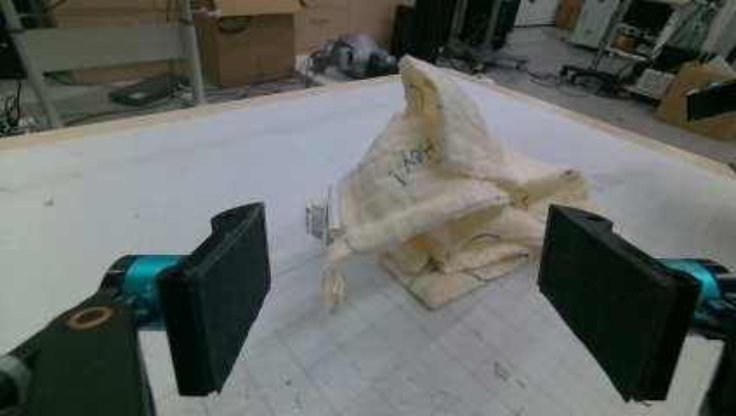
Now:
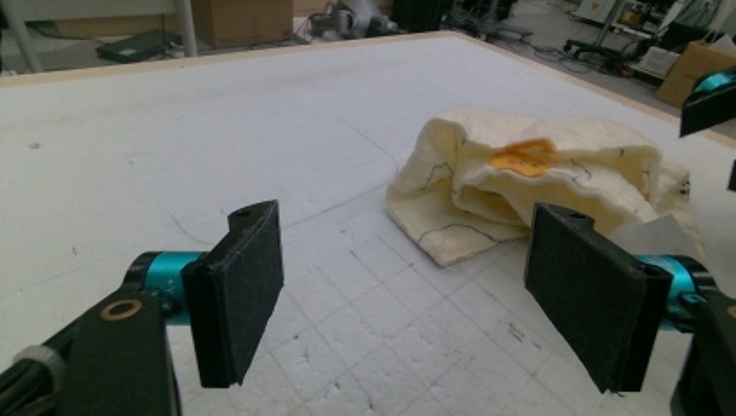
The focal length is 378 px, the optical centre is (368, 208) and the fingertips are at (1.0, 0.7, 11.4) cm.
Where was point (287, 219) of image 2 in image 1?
[281, 265]
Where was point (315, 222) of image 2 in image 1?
[308, 267]
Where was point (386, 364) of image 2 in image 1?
[374, 408]
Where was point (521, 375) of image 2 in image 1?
[505, 415]
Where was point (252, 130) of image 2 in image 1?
[250, 179]
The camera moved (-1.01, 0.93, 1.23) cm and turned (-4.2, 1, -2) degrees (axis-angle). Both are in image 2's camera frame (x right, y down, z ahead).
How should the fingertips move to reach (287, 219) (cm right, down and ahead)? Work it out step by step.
In image 1: (281, 265)
Lens distortion: small
Corrected for the turn = (281, 265) rotated by (4.2, -1, 2) degrees = (273, 234)
Parallax in y = 234 - 219 = 15 px
Pixels from centre = 234 - 208 = 26 px
Depth = (focal length * move down - pixels from centre * move ahead) / parallax = (378 * 0.93 - 26 * 1.23) / 15 = (351.54 - 31.98) / 15 = 319.56 / 15 = 21.3 cm
Right of the camera = (x - centre x) * depth / focal length = (287 - 368) * 21.3 / 378 = -4.6 cm
Down from the camera = (y - centre y) * depth / focal length = (219 - 208) * 21.3 / 378 = 0.6 cm
Offset = (right, down, depth) - fingertips = (-4.6, 0.6, 21.3) - (1.0, 0.7, 11.4) = (-5.6, -0.1, 9.9) cm
Between the fingers? no
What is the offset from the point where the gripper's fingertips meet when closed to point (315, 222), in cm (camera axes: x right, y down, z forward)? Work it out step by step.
In image 1: (308, 267)
Lens distortion: small
Corrected for the turn = (308, 267) rotated by (4.2, -1, 2) degrees = (300, 237)
Parallax in x = 300 - 315 = -15 px
Pixels from centre = 300 - 368 = -68 px
Depth = (focal length * move right - pixels from centre * move ahead) / parallax = (378 * (-1.01) - (-68) * 1.23) / (-15) = (-381.78 - (-83.64)) / (-15) = -298.14 / (-15) = 19.9 cm
Right of the camera = (x - centre x) * depth / focal length = (315 - 368) * 19.9 / 378 = -2.8 cm
Down from the camera = (y - centre y) * depth / focal length = (222 - 208) * 19.9 / 378 = 0.7 cm
Offset = (right, down, depth) - fingertips = (-2.8, 0.7, 19.9) - (1.0, 0.7, 11.4) = (-3.8, 0.0, 8.5) cm
Between the fingers? no
